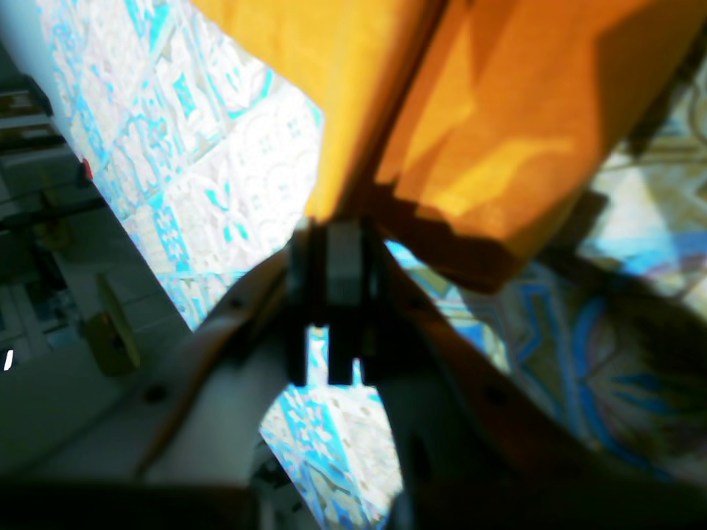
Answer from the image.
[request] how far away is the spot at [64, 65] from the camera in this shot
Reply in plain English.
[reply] Roughly 52.6 centimetres.
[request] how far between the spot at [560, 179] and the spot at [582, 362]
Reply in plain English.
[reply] Somewhere around 6.6 centimetres.
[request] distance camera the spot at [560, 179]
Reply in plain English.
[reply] Its depth is about 9.5 centimetres.
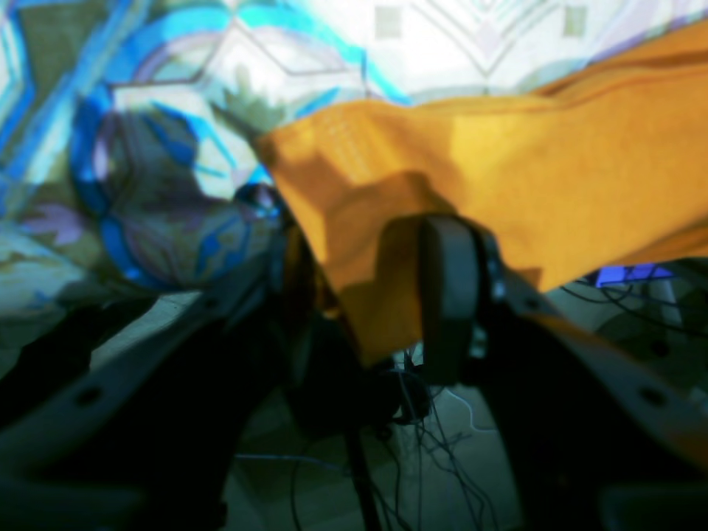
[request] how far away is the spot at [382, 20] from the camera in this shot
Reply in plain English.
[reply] Roughly 10.1 centimetres.
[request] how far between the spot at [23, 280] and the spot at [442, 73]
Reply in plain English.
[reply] Somewhere around 13.1 centimetres.
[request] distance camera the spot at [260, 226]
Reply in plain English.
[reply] Its depth is about 11.5 centimetres.
